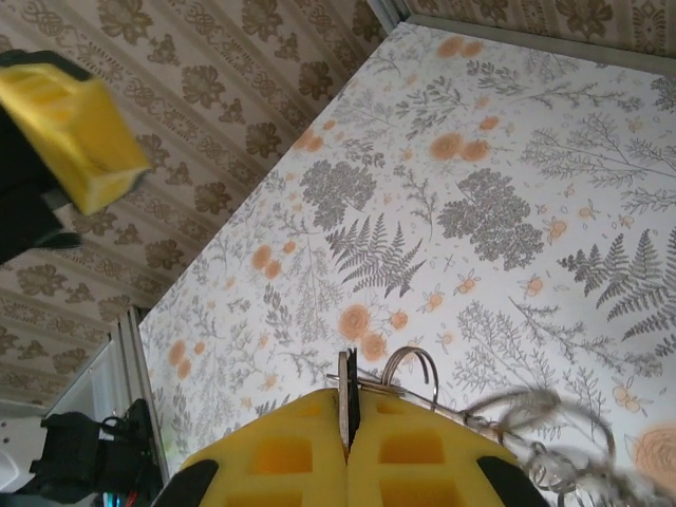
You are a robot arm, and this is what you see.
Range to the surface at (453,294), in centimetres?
41.0
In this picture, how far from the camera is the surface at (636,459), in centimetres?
27.7
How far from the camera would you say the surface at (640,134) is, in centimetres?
37.1
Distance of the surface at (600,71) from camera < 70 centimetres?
Yes
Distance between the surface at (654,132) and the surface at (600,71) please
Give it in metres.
0.101
